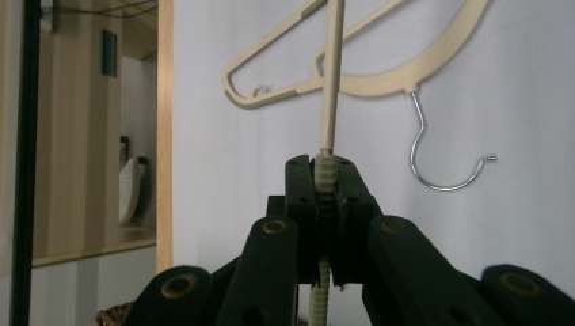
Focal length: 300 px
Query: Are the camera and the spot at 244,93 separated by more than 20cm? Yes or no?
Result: yes
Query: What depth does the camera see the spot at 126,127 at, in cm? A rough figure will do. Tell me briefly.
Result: From the lens, the spot at 126,127 is about 203cm away.
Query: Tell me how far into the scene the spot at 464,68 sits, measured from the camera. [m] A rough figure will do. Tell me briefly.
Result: Relative to the camera, the spot at 464,68 sits at a depth of 0.20m.
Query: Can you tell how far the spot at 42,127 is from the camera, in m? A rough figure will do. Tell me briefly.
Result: From the viewpoint of this photo, the spot at 42,127 is 1.14m away.
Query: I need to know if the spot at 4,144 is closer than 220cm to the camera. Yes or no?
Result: yes
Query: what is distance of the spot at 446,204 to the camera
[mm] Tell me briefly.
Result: The distance from the camera to the spot at 446,204 is 207mm.
